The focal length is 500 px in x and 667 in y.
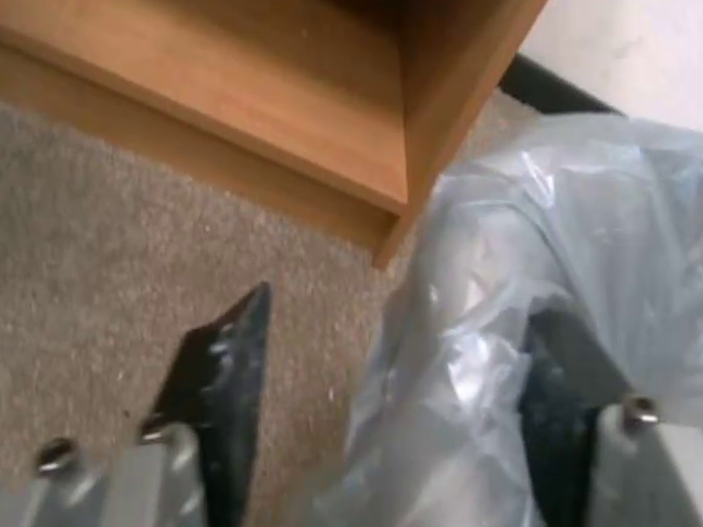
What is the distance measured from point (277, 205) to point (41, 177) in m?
0.198

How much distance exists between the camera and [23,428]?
31.5 centimetres

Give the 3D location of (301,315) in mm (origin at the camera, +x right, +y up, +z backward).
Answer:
(-45, -35, -445)

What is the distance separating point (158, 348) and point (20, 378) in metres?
0.092

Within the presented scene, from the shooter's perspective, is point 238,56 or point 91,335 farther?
point 238,56

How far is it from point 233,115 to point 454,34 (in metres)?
0.199

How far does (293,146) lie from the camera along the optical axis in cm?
42.1

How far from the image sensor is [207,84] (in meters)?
0.409

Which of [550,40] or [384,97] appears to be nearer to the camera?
[384,97]

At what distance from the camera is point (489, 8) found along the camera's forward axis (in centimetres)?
39.6

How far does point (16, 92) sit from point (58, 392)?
19.8cm

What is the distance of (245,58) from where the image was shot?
439 millimetres

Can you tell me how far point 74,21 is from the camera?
14.69 inches

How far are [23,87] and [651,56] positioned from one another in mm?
784

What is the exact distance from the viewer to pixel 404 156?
47.5cm

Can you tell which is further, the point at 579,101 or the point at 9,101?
the point at 579,101

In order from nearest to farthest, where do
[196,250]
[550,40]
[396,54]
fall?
1. [196,250]
2. [396,54]
3. [550,40]

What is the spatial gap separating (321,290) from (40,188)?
0.244m

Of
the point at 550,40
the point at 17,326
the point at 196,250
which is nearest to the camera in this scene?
the point at 17,326

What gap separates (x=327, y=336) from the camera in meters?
0.448

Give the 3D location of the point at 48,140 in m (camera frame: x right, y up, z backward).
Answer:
(-0.255, 0.078, -0.409)

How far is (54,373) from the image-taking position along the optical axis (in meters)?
0.337

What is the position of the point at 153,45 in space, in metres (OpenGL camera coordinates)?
(-0.161, 0.133, -0.400)
